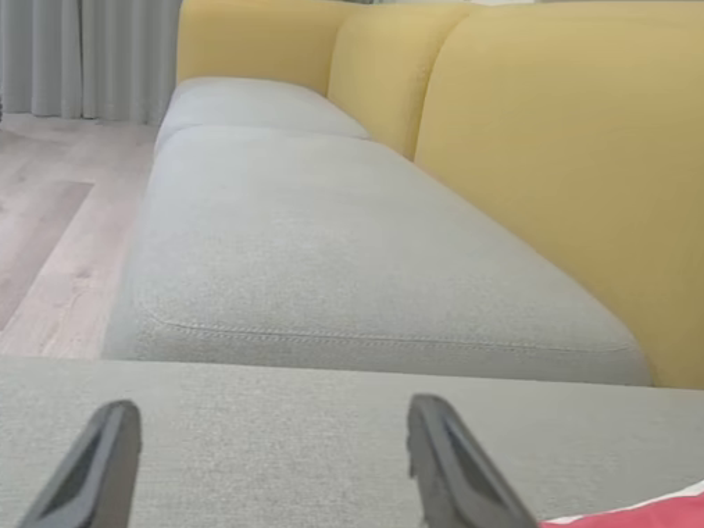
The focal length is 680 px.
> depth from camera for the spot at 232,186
around 1011 mm
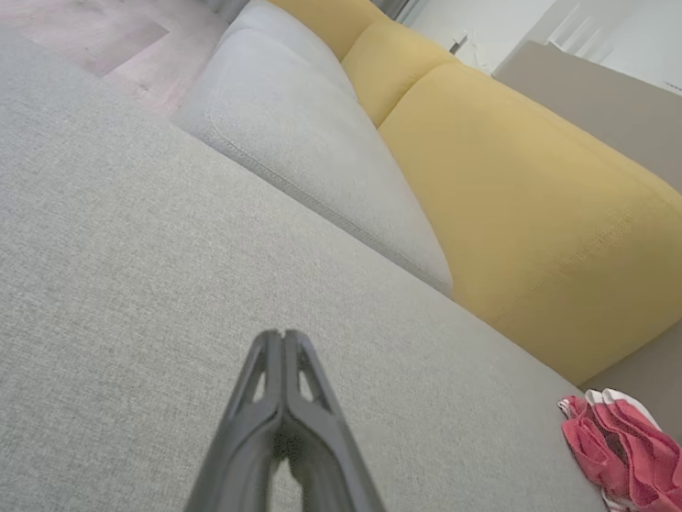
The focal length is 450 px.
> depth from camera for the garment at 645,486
around 428 mm
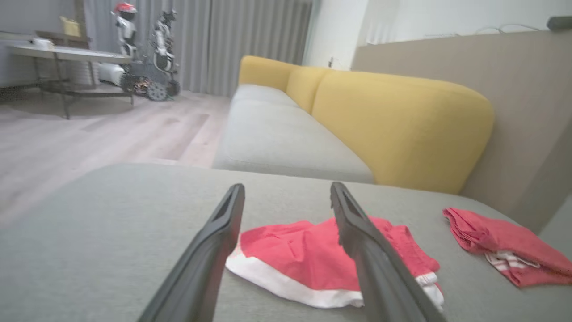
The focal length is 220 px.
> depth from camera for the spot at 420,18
around 1461 mm
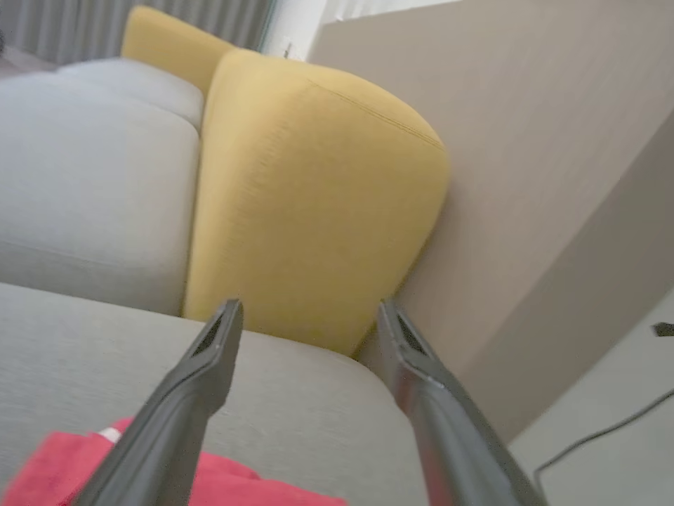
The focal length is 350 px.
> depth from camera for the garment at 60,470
around 182 mm
